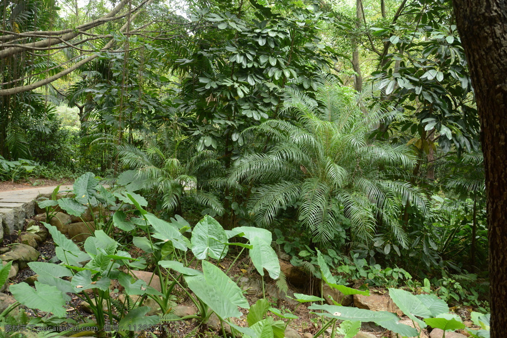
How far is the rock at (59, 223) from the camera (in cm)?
311.3
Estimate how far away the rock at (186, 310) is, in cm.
208.6
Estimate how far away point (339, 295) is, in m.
3.244
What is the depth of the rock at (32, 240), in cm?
274.0
